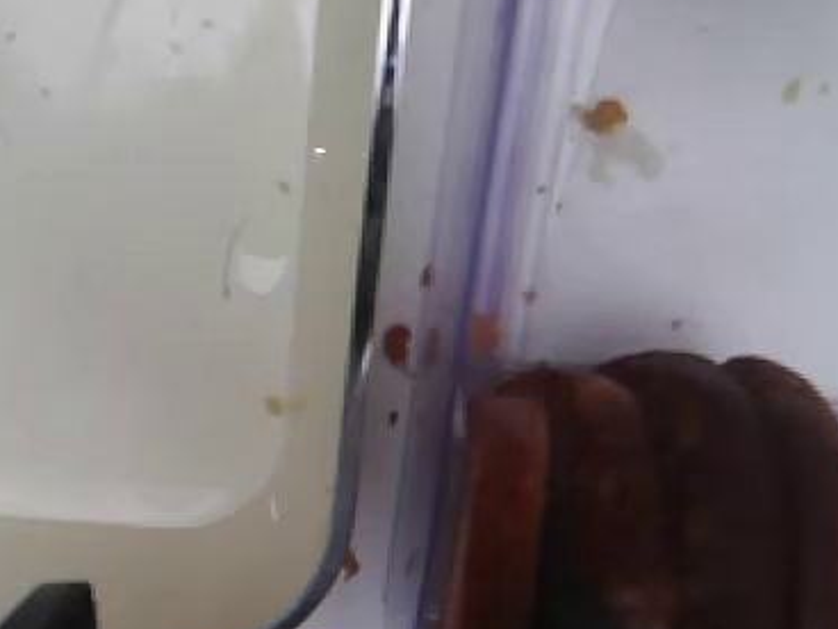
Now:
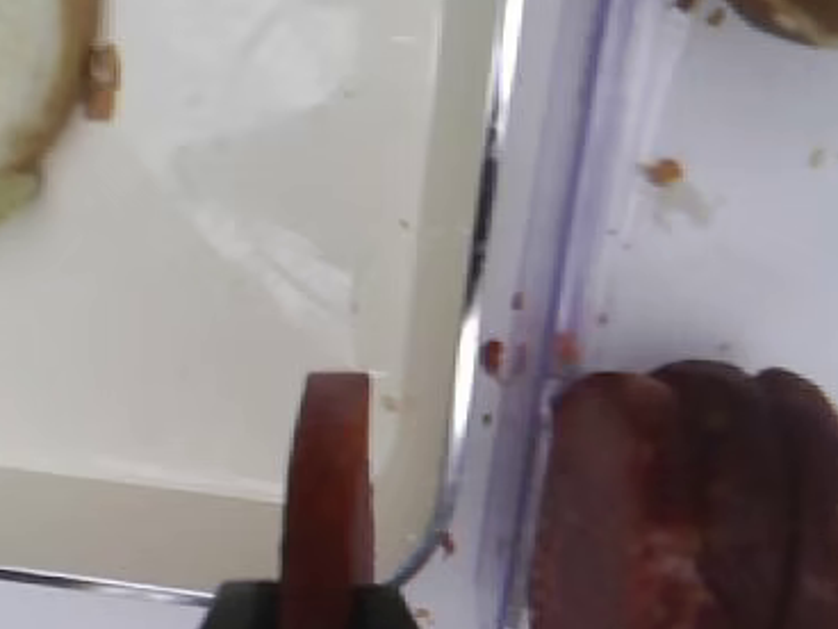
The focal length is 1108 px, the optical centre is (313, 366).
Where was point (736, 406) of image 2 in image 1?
[713, 415]
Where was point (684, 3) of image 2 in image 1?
out of view
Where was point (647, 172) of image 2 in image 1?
[584, 115]
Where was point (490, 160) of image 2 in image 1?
[386, 108]
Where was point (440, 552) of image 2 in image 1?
[341, 576]
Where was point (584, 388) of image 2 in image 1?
[514, 397]
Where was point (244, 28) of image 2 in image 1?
out of view
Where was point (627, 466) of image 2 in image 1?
[579, 500]
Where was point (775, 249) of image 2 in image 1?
[741, 206]
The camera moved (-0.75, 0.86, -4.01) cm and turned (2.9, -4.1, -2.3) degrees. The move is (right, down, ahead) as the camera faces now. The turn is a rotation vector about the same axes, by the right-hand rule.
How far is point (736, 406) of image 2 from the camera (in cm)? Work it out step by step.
Match in image 1: (713, 415)
Lens distortion: small
Without the rotation = (713, 415) rotated by (-2.9, 4.1, 2.3) degrees = (803, 492)
Shift in y = 492 - 406 = 86 px
Pixels from centre = 492 - 366 = 126 px
Depth = (focal length * move down - pixels from centre * move ahead) / shift = (1108 * 0.86 - 126 * (-4.01)) / 86 = (952.88 - (-505.26)) / 86 = 1458.14 / 86 = 17.0 cm
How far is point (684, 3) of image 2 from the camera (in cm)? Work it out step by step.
Match in image 1: out of view, so can't triangulate
Depth ~ 18.6 cm
